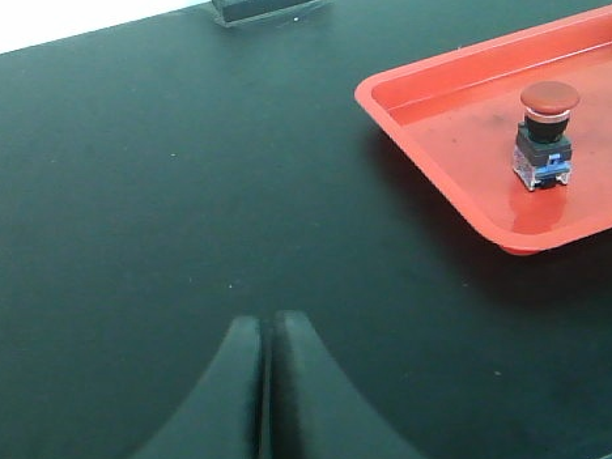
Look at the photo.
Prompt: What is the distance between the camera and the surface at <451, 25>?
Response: 74.0 cm

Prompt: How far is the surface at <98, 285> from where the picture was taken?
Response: 47.9 cm

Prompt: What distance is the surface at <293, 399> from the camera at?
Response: 9.1 cm

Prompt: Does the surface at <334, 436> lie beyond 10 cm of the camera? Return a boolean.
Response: false

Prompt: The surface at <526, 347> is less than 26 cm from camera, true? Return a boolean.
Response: false

